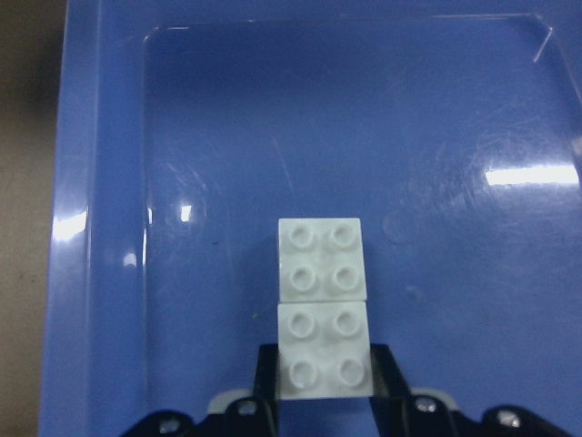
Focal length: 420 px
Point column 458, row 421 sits 11.1 cm from the camera.
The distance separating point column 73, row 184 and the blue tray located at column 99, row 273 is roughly 3.4 cm.
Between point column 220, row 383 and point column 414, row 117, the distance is 14.7 cm.
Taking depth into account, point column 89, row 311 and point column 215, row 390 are 5.4 cm apart.
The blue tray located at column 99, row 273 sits 14.7 cm from the camera.
